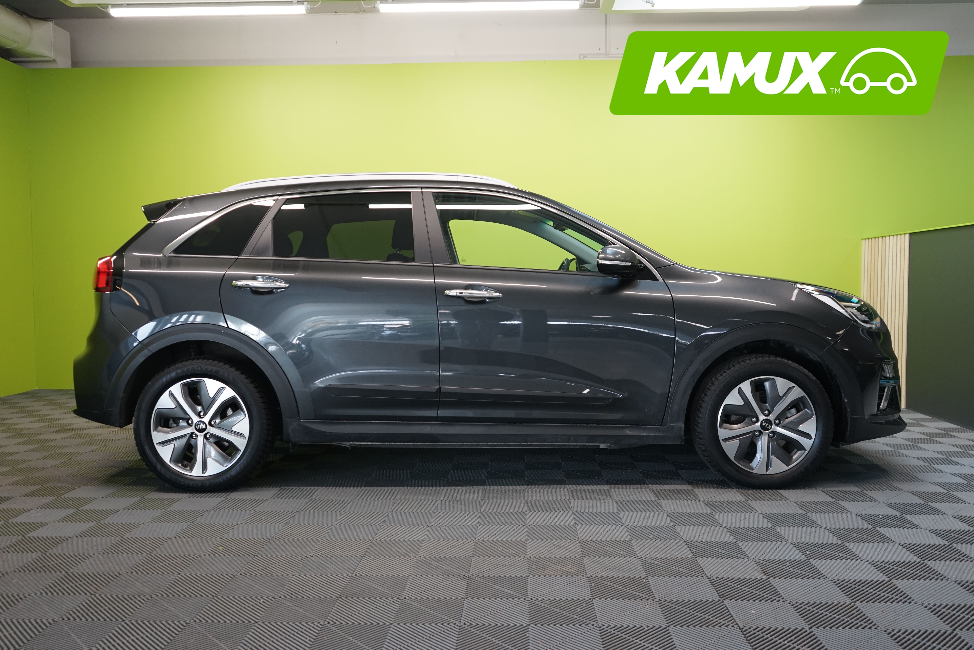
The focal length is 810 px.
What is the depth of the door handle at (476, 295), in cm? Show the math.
Opposite edges: (445, 295), (501, 294)
Actual size ≈ 26.8 cm
Apparent size = √((501 − 445)² + (295 − 294)²) = 56 px
Distance = focal length × actual size / apparent size = 810 × 26.8 / 56 = 387.6 cm
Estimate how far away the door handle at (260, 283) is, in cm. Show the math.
Opposite edges: (231, 284), (289, 284)
Actual size ≈ 27.0 cm
Apparent size = 289 − 231 = 58 px
Distance = focal length × actual size / apparent size = 810 × 27.0 / 58 = 377.1 cm
